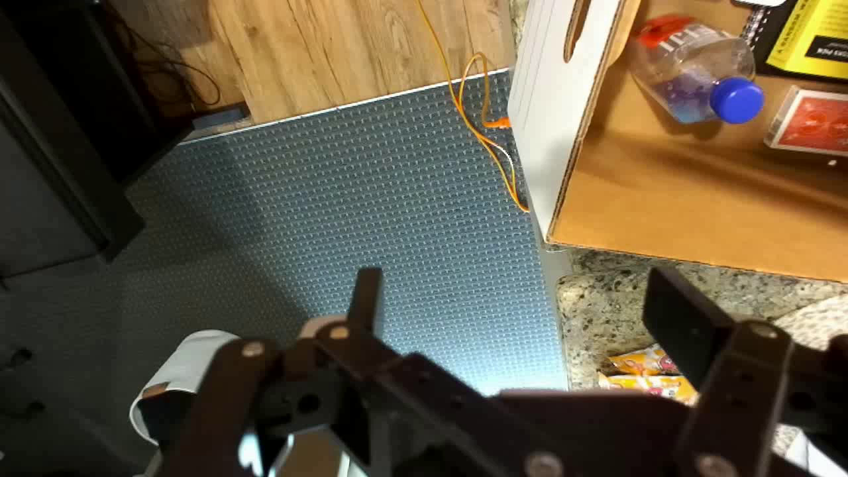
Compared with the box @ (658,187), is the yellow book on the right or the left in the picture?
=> Right.
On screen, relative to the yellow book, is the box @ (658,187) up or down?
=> Down.
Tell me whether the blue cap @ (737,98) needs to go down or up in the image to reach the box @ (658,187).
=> Down.
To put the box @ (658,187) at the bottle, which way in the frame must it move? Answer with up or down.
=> Up.
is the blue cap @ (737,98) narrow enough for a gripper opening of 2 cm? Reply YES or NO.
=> NO.
